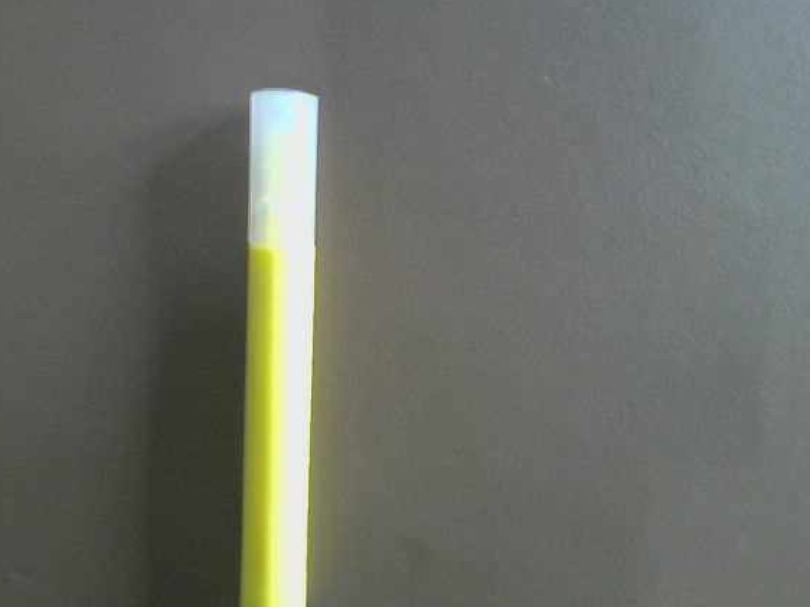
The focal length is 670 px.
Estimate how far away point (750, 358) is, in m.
0.17
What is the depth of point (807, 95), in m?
0.17
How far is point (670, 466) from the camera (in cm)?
17.6
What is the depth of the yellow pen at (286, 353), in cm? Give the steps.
True size ~ 1.5 cm
Opposite edges: (246, 352), (311, 354)
Apparent size = sqrt((311 - 246)**2 + (354 - 352)**2) = 65 px
Depth = focal length * true size / apparent size = 670 * 1.5 / 65 = 15.5 cm
